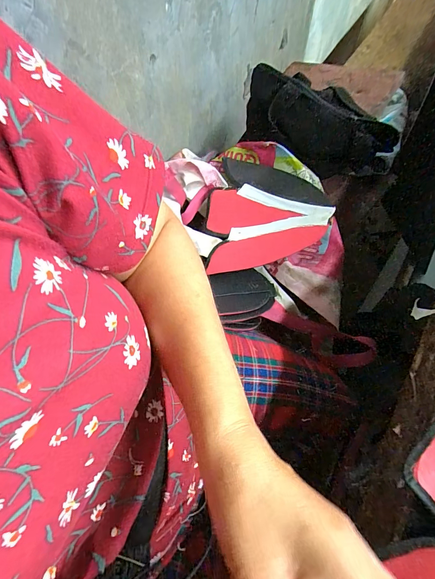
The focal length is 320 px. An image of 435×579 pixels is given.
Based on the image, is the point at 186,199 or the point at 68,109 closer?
the point at 68,109

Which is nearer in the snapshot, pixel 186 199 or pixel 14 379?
pixel 14 379

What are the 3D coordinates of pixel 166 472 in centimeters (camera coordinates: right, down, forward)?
(-4.8, 17.5, 30.5)

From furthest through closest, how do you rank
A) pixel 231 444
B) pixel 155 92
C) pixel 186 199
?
pixel 186 199 > pixel 155 92 > pixel 231 444

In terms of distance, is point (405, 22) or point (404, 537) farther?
point (405, 22)

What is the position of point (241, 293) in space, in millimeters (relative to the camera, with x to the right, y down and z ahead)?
(40, 7, 523)

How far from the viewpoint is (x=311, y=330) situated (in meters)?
0.54

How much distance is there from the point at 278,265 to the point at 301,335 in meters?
0.13

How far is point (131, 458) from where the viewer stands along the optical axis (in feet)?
0.85

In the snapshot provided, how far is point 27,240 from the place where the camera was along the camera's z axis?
155mm

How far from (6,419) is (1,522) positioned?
6.3 centimetres

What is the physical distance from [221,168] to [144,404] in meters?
0.48

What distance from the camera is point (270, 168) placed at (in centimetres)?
56.5

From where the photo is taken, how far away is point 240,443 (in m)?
0.19

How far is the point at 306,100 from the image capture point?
536 mm

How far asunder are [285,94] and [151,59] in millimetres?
226

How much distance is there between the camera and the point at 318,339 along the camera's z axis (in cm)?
54.0

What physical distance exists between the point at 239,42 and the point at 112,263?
0.60 meters

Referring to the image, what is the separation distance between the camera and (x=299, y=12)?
71.2 centimetres

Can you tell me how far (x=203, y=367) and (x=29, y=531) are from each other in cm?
13.0

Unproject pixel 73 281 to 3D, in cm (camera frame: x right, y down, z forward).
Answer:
(-8.4, -0.5, 18.5)

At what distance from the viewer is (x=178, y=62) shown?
486 millimetres

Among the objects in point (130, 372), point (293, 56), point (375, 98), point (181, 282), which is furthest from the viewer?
point (293, 56)
